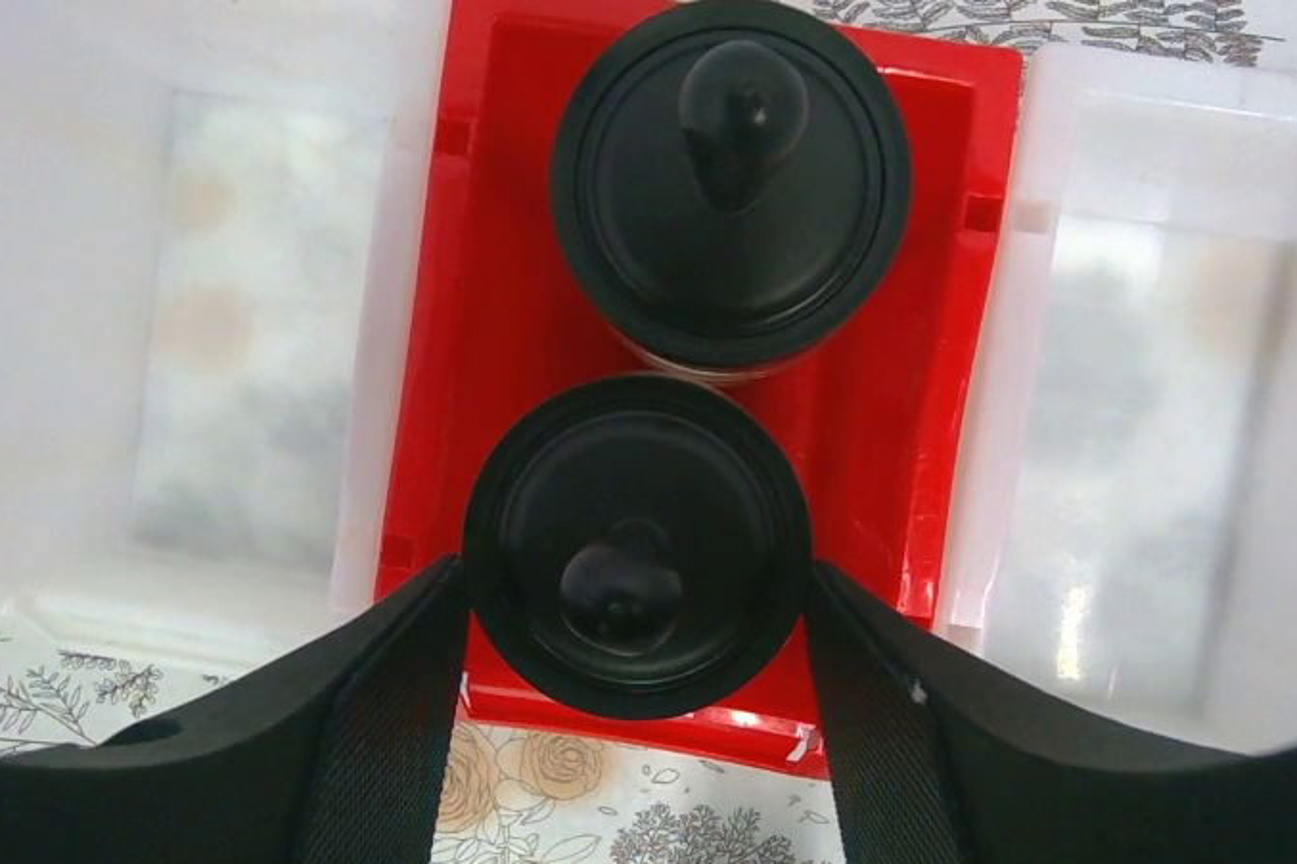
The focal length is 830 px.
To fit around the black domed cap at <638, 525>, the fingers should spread 6 cm.
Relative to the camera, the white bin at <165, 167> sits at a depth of 25 cm.
